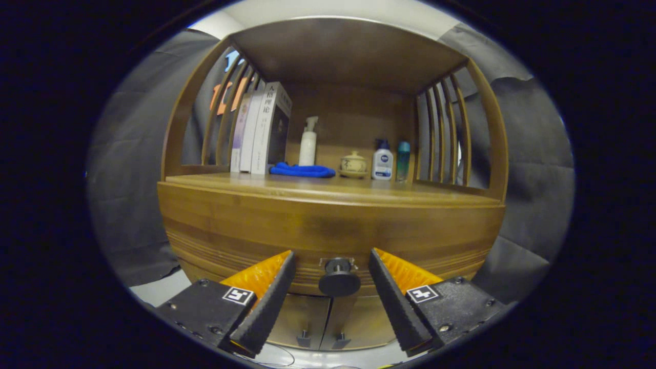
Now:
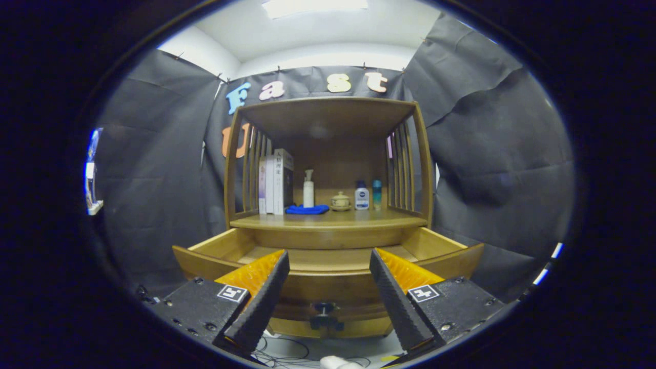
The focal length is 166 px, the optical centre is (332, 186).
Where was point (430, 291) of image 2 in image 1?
on the gripper
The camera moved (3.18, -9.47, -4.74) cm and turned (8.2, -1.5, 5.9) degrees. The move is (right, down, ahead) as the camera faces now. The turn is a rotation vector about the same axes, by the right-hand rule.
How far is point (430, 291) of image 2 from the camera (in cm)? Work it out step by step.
In image 1: it moves with the camera, so can't triangulate
Estimated depth ≈ 6.2 cm
